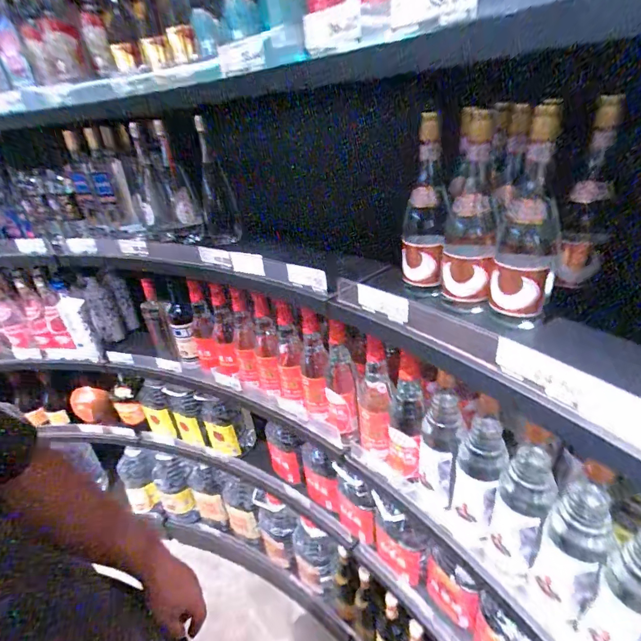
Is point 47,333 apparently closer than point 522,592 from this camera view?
No

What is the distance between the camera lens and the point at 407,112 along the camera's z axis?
45.5cm

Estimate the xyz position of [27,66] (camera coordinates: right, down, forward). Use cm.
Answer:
(-61.8, -53.5, 82.6)

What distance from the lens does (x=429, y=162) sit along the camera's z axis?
1.718 ft

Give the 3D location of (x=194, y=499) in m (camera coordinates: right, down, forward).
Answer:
(-0.430, 0.608, 1.332)

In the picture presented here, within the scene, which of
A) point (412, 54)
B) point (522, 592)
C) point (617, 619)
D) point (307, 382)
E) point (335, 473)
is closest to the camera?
point (412, 54)

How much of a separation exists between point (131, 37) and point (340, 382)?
747mm

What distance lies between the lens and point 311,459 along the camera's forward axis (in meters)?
0.959

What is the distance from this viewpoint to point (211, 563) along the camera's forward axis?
4.431 feet

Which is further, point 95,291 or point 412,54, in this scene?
point 95,291

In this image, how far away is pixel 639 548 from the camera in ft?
1.315

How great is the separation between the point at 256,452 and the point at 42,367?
0.719 m

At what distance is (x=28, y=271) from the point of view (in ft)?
3.541

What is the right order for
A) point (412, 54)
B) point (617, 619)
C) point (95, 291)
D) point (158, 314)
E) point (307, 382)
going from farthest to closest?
1. point (95, 291)
2. point (158, 314)
3. point (307, 382)
4. point (617, 619)
5. point (412, 54)

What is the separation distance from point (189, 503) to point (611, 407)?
1336 millimetres

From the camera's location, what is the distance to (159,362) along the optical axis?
107.6 centimetres

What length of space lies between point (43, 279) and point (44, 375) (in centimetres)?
34.0

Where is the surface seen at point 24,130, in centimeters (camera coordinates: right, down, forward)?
(-66.5, -42.7, 88.0)

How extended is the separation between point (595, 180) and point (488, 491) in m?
0.431

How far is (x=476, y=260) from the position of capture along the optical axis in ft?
1.634

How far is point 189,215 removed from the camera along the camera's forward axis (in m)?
0.944

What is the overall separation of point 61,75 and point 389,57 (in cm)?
78.3

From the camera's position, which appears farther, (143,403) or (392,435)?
(143,403)
